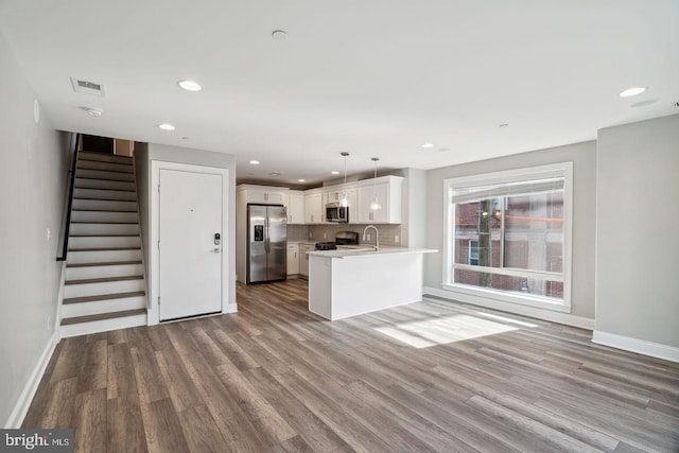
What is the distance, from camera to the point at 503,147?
15.4ft

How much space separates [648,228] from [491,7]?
132 inches

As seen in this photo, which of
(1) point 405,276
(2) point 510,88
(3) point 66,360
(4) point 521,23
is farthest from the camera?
(1) point 405,276

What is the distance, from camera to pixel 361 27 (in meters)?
1.86

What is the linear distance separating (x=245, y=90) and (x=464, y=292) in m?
4.98

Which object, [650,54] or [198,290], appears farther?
[198,290]

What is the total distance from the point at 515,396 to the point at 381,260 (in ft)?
9.53

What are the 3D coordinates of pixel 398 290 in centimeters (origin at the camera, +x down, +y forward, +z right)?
(111, 556, 103)

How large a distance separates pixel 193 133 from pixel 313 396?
3.31 meters

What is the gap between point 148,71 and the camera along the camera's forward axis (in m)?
2.40

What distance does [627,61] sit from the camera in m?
2.24

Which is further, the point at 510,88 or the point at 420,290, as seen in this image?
the point at 420,290

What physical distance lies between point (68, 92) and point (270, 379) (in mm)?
3116

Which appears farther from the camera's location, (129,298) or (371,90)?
(129,298)

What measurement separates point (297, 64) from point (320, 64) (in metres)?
0.17

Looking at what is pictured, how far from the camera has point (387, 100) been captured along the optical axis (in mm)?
2939

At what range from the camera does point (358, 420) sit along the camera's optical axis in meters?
2.30

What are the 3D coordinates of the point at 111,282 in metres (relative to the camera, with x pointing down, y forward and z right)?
(0.81, 4.57, -3.26)

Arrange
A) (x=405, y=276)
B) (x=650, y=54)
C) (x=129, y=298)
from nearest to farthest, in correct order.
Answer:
(x=650, y=54), (x=129, y=298), (x=405, y=276)

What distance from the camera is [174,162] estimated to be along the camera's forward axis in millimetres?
4621

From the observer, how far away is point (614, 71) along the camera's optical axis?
239 cm

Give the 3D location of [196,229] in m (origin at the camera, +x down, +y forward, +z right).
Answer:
(0.05, 4.80, -2.15)

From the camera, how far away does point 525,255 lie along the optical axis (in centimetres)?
510
